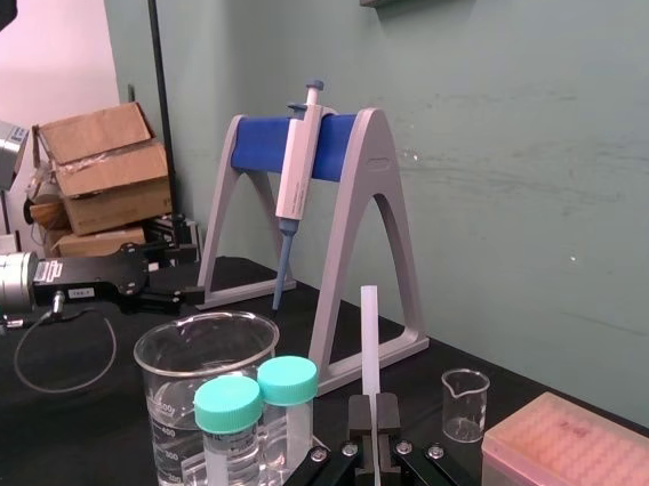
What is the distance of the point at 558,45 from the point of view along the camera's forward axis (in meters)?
0.615

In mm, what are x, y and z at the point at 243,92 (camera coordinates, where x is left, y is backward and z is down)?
(235, -1336, -442)

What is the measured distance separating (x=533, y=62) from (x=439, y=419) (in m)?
0.533

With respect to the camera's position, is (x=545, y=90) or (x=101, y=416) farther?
(x=545, y=90)

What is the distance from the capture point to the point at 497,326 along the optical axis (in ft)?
2.570

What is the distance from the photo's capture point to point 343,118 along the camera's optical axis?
0.453 m

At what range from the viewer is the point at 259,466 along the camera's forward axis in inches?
9.61

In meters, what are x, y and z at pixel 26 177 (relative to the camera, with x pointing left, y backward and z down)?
(1.455, -2.255, -0.322)

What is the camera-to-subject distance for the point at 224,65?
1.393 meters

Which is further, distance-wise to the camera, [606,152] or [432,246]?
[432,246]

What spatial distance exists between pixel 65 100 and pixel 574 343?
2.489 m

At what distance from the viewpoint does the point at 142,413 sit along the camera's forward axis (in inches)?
16.55

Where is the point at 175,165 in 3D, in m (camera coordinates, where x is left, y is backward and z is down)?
(0.615, -1.890, -0.319)

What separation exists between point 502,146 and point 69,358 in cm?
67.5

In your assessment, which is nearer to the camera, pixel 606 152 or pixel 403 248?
pixel 403 248

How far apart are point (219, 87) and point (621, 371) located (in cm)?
131.3

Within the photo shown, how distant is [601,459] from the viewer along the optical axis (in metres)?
0.274

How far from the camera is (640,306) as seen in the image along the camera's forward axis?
1.939 feet

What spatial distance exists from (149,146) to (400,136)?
4.034ft

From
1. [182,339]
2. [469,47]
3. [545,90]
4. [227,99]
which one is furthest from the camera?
[227,99]

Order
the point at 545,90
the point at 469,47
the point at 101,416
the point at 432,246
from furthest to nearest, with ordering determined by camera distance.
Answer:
1. the point at 432,246
2. the point at 469,47
3. the point at 545,90
4. the point at 101,416

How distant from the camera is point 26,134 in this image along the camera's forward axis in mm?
367

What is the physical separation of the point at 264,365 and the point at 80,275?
0.856 ft
